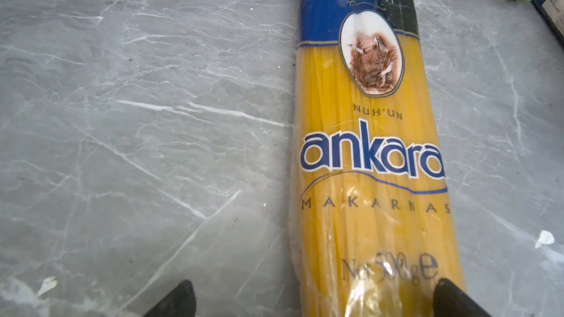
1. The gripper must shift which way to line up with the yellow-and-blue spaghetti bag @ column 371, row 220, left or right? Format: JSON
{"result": "right"}
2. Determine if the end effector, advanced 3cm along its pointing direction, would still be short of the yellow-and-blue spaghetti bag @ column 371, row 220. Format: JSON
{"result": false}
